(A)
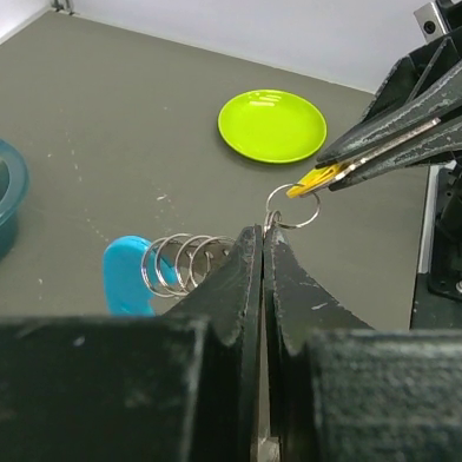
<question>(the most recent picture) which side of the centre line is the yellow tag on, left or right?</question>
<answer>right</answer>
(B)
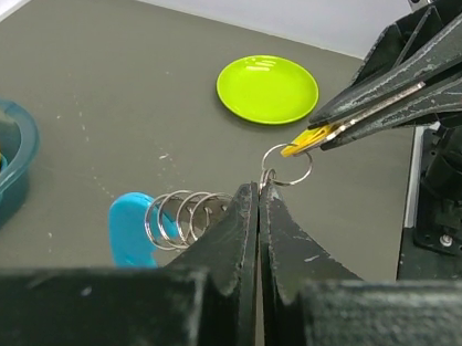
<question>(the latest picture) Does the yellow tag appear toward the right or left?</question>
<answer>right</answer>
